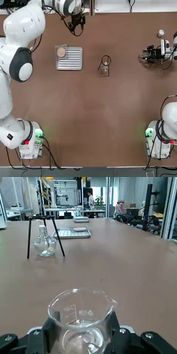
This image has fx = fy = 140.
Input: Could you check if the point at (x=94, y=238) is closer to the camera than 2000 mm?
A. Yes
B. No
Output: A. Yes
Input: Is distance camera to the point at (x=163, y=235) smaller than 300 mm?
A. No
B. Yes
Output: A. No
Input: Checking: how far is the point at (x=107, y=219) from my camera right now?
A. 993 mm
B. 647 mm
C. 1525 mm
Output: C. 1525 mm
Input: Need the farther of the point at (x=151, y=191) and the point at (x=30, y=270) from the camera.
A. the point at (x=151, y=191)
B. the point at (x=30, y=270)
Output: A. the point at (x=151, y=191)
